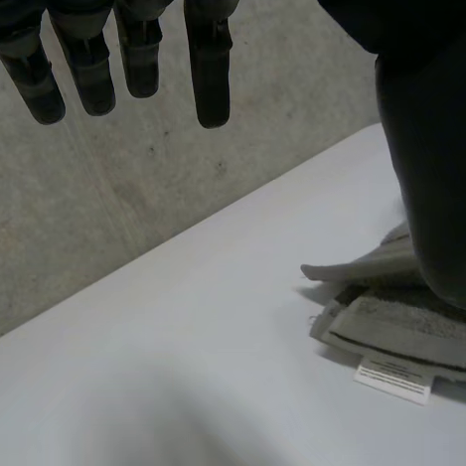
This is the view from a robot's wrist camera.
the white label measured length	4.4 cm.
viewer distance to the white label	24.6 cm.
